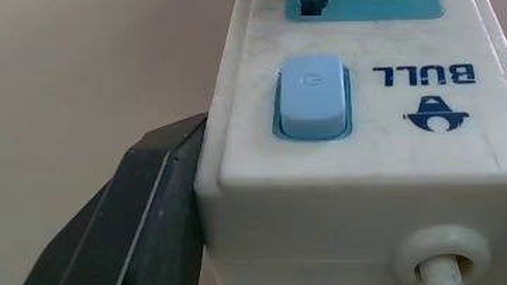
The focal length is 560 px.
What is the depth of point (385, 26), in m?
0.113
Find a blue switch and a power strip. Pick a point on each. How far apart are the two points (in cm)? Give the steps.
Blue switch: pixel (313, 100), depth ≈ 9.1 cm
Power strip: pixel (379, 131), depth ≈ 9.0 cm
Difference across the image ≈ 1.2 cm
Depth difference = 9.1 − 9.0 = 0.1 cm
Distance = √(difference across the image² + depth difference²) = √(1.2² + 0.1²) = 1.2 cm
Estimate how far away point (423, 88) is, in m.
0.097
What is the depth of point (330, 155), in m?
0.086
